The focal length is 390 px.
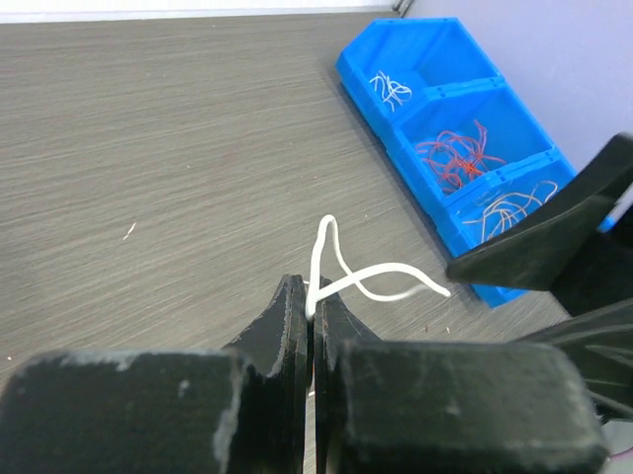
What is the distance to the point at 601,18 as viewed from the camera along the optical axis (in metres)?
0.61

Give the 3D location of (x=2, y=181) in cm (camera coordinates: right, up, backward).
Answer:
(-33.2, 6.1, -40.4)

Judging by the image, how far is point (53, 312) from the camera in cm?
37.0

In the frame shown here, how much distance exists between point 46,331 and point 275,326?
36.7 cm

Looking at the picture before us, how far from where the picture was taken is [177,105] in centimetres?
52.6

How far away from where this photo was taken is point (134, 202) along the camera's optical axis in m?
0.45

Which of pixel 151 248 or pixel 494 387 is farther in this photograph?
pixel 151 248

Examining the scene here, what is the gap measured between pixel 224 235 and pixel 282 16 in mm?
459

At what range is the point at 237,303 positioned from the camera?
438 millimetres

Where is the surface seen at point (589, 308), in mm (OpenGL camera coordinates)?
(154, -39, -217)

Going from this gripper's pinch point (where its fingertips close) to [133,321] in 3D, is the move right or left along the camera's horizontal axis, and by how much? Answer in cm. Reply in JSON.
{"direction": "left", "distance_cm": 18.4}

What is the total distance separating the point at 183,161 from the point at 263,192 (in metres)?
0.11

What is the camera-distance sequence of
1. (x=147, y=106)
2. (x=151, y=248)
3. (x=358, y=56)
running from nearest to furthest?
(x=151, y=248) → (x=147, y=106) → (x=358, y=56)

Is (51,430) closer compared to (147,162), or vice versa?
(51,430)

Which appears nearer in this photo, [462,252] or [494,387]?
[494,387]

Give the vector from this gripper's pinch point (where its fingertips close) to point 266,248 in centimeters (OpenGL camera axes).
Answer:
(-5.9, 0.7, -33.1)

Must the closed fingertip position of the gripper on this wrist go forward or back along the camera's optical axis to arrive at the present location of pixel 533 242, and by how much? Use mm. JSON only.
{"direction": "forward", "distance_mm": 66}

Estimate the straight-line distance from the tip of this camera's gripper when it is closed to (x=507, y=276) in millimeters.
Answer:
142

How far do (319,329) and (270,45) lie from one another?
2.147 feet

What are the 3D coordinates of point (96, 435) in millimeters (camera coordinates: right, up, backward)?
(-17, -15, -30)

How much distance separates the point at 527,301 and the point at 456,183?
219 mm

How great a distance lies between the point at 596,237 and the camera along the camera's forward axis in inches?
8.59

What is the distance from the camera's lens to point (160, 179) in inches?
18.50

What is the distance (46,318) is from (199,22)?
0.49 meters

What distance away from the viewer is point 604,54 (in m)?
0.62

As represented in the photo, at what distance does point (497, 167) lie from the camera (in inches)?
26.88

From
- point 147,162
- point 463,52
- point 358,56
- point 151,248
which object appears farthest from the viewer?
point 463,52
